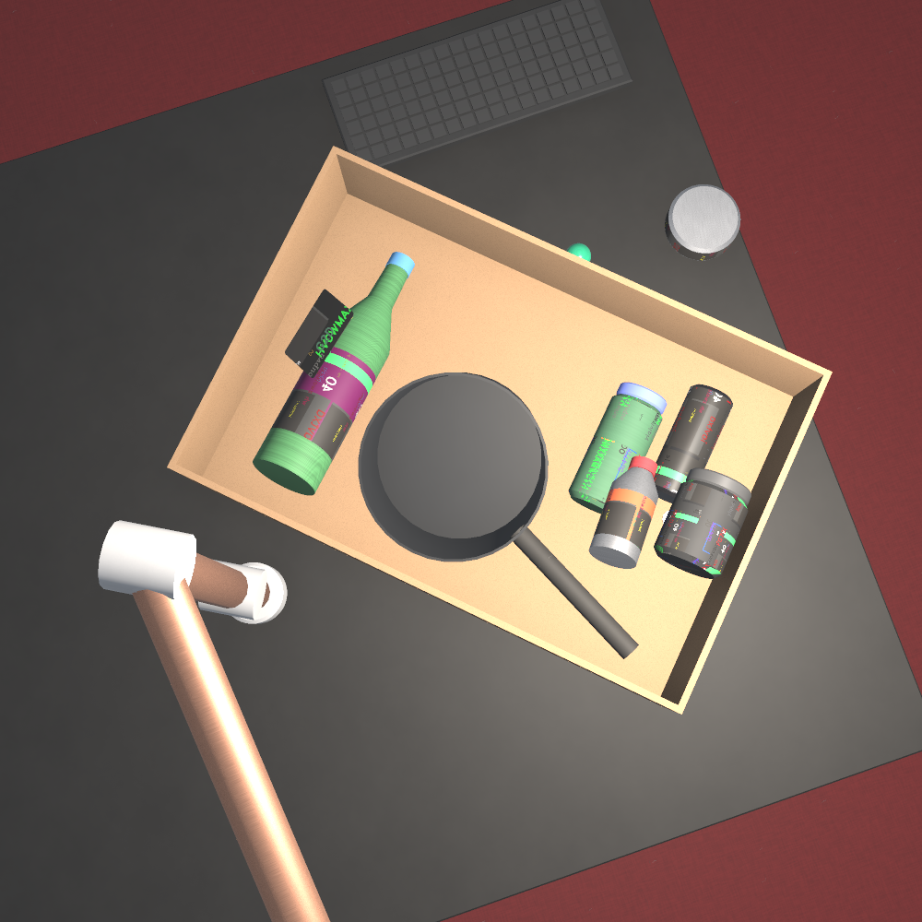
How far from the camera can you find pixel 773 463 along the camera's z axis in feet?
4.198

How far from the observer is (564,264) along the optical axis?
1271 mm

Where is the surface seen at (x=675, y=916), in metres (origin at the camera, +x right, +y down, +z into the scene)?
(0.381, 0.808, 2.031)

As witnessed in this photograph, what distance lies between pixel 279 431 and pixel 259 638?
252 millimetres

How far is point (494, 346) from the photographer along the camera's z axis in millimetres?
1357

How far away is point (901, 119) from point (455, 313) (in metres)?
1.335

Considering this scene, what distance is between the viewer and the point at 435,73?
4.569ft

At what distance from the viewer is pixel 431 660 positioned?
1307 millimetres

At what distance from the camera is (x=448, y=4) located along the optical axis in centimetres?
228.7

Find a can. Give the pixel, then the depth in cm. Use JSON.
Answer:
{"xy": [702, 222], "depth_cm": 134.4}

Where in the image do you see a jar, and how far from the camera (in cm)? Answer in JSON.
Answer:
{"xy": [703, 523], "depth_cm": 120.8}

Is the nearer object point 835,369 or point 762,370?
point 762,370

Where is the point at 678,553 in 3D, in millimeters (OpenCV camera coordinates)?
(229, 98, 1208)

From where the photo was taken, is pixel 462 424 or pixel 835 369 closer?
pixel 462 424

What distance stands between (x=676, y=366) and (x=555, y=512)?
0.740ft

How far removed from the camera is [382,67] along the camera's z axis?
4.574ft

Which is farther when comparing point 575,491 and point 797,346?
point 797,346

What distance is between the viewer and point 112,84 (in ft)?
7.438

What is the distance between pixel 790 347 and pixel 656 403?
0.991 metres
